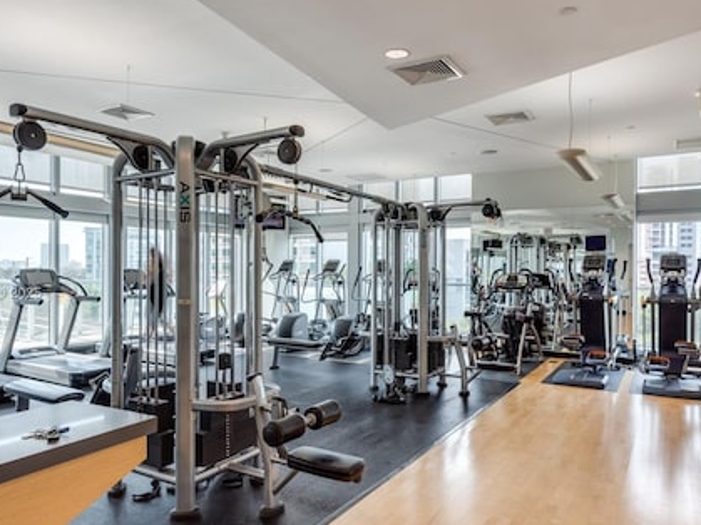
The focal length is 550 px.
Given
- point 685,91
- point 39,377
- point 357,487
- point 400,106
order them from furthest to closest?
point 39,377
point 685,91
point 400,106
point 357,487

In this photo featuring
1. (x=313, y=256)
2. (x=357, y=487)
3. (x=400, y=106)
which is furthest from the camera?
(x=313, y=256)

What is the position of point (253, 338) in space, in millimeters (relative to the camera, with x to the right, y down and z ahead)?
(-629, 500, 3569)

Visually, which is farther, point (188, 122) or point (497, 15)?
point (188, 122)

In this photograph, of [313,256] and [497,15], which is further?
[313,256]

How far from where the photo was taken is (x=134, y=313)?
29.2 feet

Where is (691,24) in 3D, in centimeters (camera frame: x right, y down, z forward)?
(185, -129, 302)

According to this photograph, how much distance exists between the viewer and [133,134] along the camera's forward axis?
3181 millimetres

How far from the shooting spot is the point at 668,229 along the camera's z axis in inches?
356

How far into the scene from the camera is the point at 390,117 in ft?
15.4

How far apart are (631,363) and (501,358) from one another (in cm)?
188

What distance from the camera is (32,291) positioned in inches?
260

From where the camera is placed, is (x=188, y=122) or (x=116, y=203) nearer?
(x=116, y=203)

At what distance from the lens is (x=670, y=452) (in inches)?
165

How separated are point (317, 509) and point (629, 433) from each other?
307 cm

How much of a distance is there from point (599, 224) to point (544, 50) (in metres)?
9.95

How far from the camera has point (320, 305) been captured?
11.3 m

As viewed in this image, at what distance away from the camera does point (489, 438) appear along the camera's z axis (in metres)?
4.54

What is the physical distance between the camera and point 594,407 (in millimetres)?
5653

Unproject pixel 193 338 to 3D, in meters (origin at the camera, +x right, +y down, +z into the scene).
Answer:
(-0.91, 0.45, 3.19)

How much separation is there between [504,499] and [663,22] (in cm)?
286

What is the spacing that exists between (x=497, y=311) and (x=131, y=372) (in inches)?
270

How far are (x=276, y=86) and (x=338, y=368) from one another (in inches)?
166
